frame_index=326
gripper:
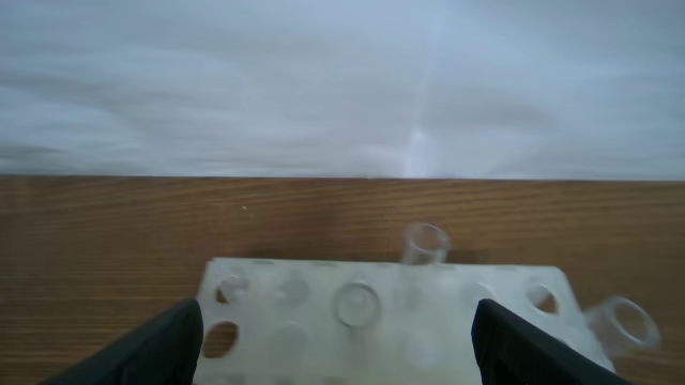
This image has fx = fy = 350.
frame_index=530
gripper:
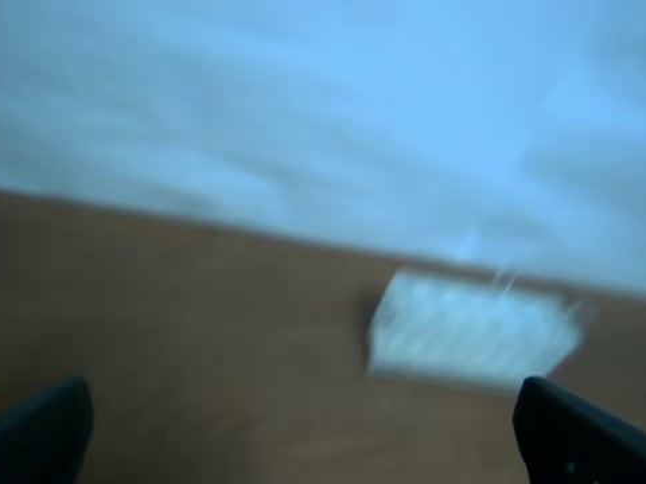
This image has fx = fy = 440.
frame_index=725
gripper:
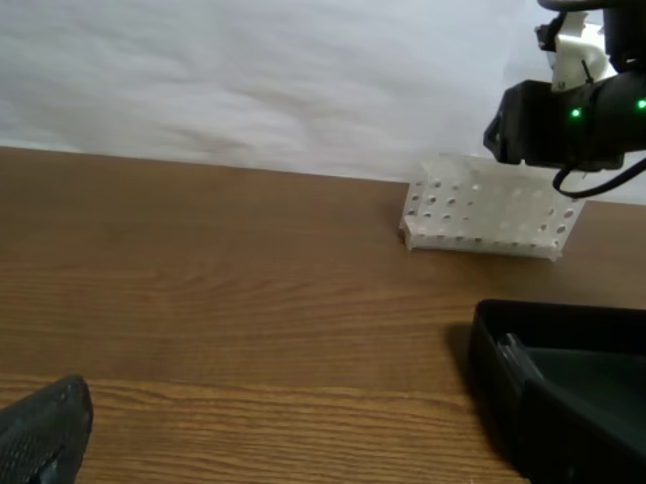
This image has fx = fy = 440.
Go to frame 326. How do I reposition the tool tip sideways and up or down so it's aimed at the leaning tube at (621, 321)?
204 mm to the right, then 120 mm down.
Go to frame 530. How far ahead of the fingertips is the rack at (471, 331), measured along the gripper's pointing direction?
264 mm.
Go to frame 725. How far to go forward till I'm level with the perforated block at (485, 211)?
365 mm.
